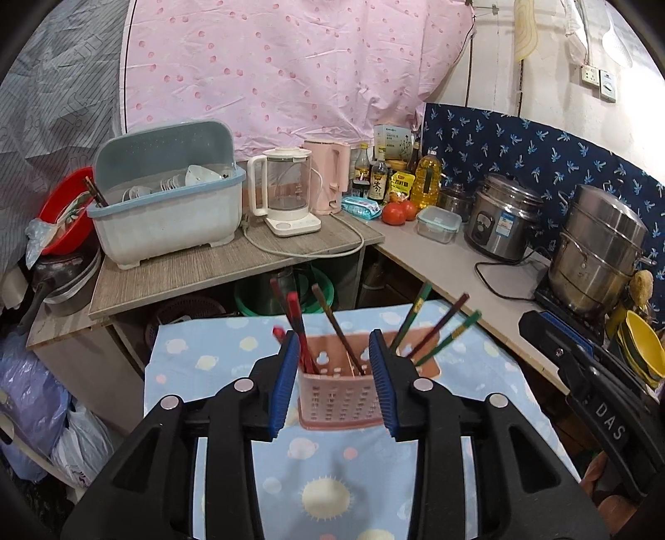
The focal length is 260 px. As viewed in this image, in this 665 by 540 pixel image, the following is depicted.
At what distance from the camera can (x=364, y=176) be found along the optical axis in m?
1.057

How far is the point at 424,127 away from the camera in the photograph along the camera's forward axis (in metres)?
1.116

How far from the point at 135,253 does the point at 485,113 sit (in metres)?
1.340

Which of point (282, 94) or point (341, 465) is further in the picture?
point (282, 94)

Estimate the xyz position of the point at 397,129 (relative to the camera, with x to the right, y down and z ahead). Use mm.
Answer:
(311, -682, 1086)

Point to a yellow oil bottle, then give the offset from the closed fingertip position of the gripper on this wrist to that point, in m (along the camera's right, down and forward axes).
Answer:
[428,178], offset (0.366, -0.387, 0.763)

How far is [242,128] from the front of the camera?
70.4 cm

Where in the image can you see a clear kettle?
(287,191)

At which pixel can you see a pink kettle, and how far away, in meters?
(328, 175), 0.764 meters

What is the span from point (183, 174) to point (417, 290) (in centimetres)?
79.2

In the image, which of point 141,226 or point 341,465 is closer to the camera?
point 341,465

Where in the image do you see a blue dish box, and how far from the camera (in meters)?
(166, 204), 0.457 meters

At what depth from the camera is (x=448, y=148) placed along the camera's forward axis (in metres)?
1.058

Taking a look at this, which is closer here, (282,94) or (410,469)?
(410,469)

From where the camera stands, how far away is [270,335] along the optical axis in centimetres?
47.2

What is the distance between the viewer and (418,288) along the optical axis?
0.739 m

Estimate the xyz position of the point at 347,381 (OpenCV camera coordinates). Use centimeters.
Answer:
(1.5, 11.7, 25.0)

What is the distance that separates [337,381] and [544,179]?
1.045 m

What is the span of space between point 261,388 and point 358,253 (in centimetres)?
74.7

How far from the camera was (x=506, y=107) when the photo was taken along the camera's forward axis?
78.7cm

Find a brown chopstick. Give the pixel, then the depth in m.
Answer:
(338, 331), 0.295 m

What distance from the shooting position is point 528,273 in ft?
2.315
